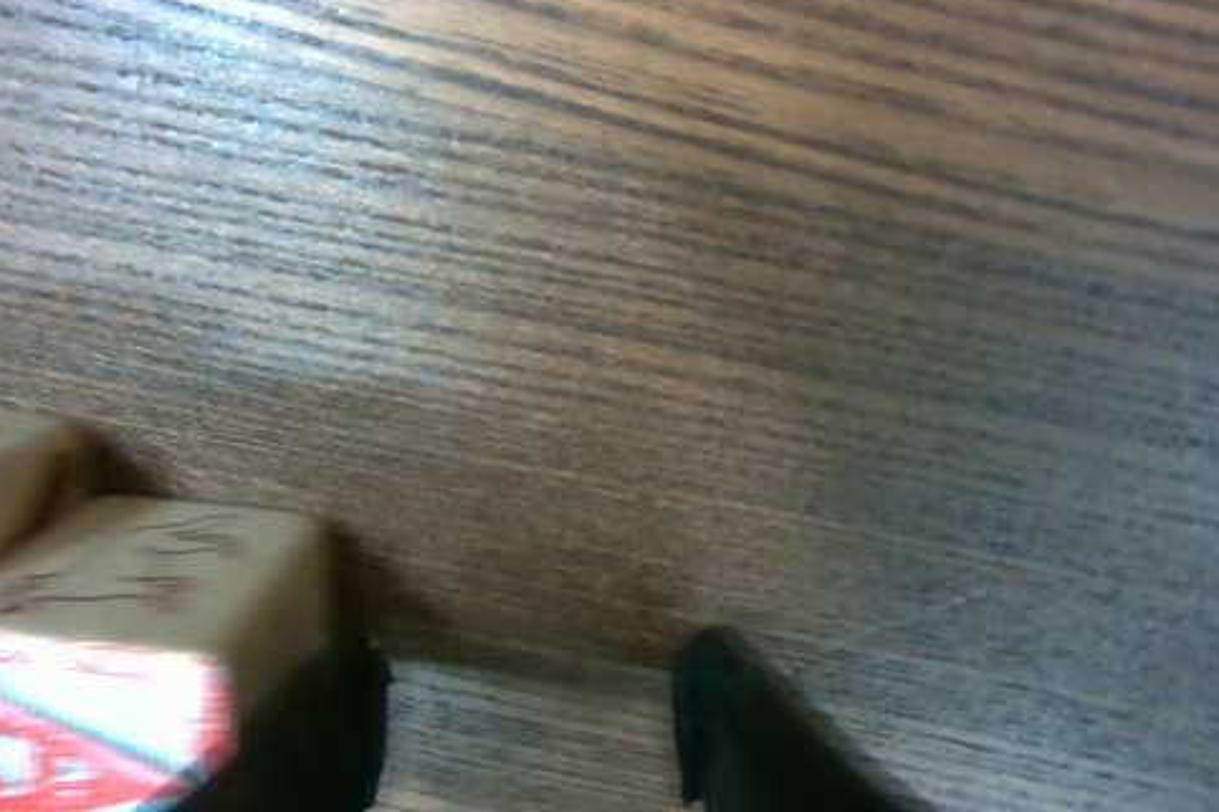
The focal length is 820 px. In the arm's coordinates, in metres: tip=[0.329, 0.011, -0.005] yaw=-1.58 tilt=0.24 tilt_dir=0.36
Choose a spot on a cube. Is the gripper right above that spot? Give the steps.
Cube: pixel (94, 664)
Where the gripper would land: (539, 639)
Gap right in the picture ≈ -0.035 m
Gap up in the picture ≈ 0.015 m, after correcting for the viewing angle (in raw pixels, the point is below the landing spot)
Picture right, in the arm's axes = (cos(yaw), sin(yaw)) = (cos(-1.58), sin(-1.58)) = (-0.009, -1.000)
Picture up, in the arm's axes = (-sin(yaw), cos(yaw)) = (1.000, -0.009)
Move = gap right × picture right + gap up × picture up = -0.035 × (-0.009, -1.000) + 0.015 × (1.000, -0.009) = (0.015, 0.035) m
Target = tip + move = (0.329, 0.011) + (0.015, 0.035) = (0.344, 0.046) m
Distance to move = √(0.015² + 0.035²) = 0.038 m
Lined up (within 0.02 m)? 0.038 ≥ 0.02, so no
